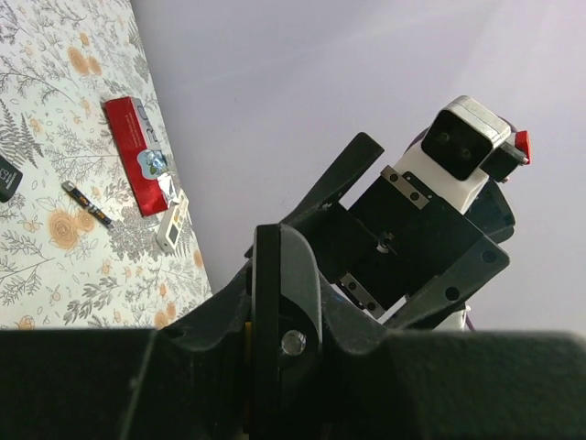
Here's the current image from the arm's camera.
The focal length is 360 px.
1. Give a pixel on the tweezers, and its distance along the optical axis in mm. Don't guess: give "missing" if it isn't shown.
missing
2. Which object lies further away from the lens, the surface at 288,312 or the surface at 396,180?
The surface at 396,180
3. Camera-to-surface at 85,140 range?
480 mm
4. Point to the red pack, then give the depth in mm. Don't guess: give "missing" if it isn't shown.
132,152, 555 mm
